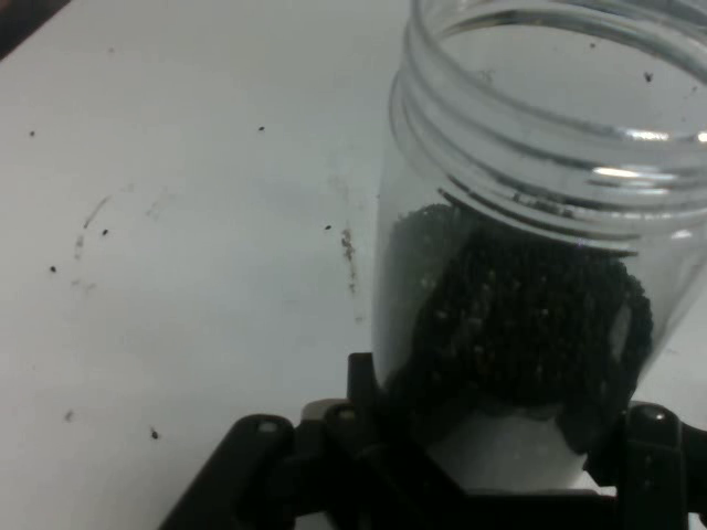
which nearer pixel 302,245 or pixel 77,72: pixel 302,245
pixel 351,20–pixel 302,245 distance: 21.2 cm
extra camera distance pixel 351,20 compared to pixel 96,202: 14.1 cm
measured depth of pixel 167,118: 35.7 cm
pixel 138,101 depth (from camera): 36.4 cm
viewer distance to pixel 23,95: 35.5 cm
